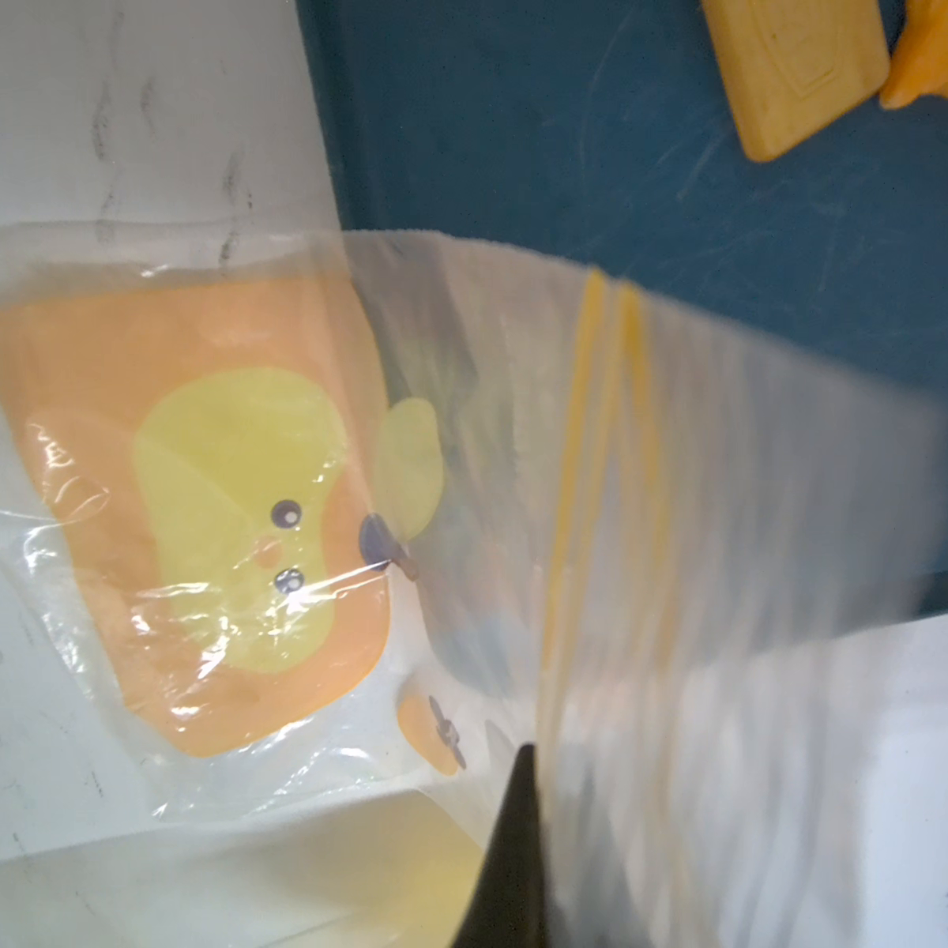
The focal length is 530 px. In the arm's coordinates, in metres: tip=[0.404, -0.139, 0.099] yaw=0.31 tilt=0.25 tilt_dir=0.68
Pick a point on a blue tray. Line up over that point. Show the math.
Blue tray: at (532, 123)
Spot straight below the gripper: (496, 549)
Gap right in the image ≈ 0.013 m
Gap up in the image ≈ 0.106 m
Image right, in the arm's axes = (cos(yaw), sin(yaw)) = (cos(0.31), sin(0.31)) = (0.952, 0.305)
Image up, in the arm's axes = (-sin(yaw), cos(yaw)) = (-0.305, 0.952)
Move = gap right · image right + gap up · image up = 0.013 · (0.952, 0.305) + 0.106 · (-0.305, 0.952) = (-0.020, 0.105) m
New position = tip + move = (0.404, -0.139) + (-0.020, 0.105) = (0.384, -0.034) m
Distance to move = √((-0.020)² + 0.105²) = 0.107 m
Lined up before the move (within 0.02 m)? 0.107 ≥ 0.02, so no
